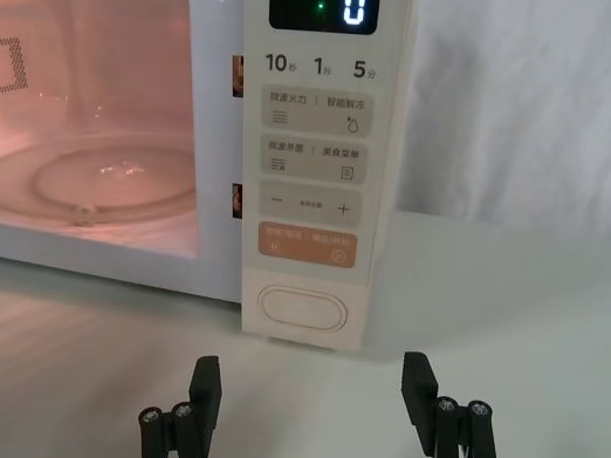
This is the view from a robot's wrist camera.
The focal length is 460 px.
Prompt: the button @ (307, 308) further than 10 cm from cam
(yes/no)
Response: Yes

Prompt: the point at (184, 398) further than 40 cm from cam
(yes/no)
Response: No

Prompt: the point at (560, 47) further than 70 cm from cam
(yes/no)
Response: No

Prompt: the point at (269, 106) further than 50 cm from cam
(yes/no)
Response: No

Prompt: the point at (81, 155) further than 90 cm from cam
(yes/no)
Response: No

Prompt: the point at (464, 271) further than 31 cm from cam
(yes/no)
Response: Yes

